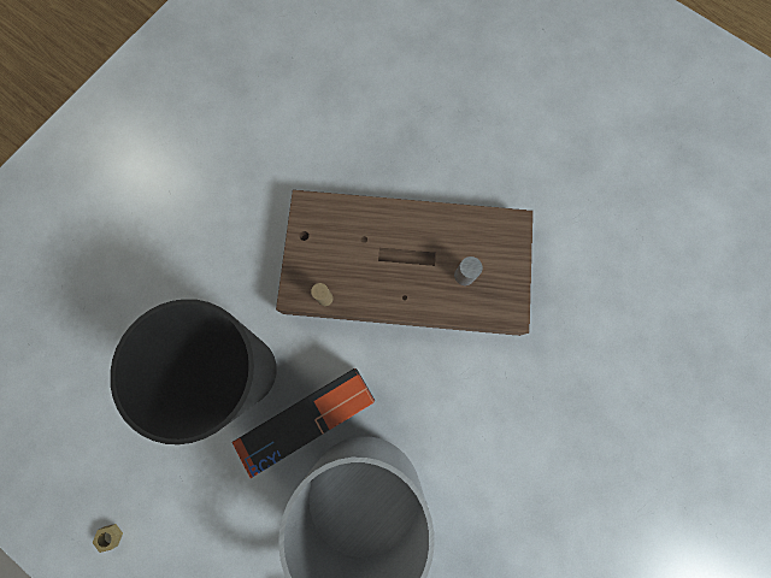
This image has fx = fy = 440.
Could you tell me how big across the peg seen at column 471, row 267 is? 1.6cm
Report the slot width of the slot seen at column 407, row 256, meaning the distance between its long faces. 1.1cm
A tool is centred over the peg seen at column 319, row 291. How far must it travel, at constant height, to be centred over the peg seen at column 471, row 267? 11.2cm
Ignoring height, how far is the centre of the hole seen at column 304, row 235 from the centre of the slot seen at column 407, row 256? 8.5cm
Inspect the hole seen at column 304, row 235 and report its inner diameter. 0.8cm
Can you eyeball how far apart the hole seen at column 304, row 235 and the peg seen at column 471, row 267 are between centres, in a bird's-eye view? 13.4cm
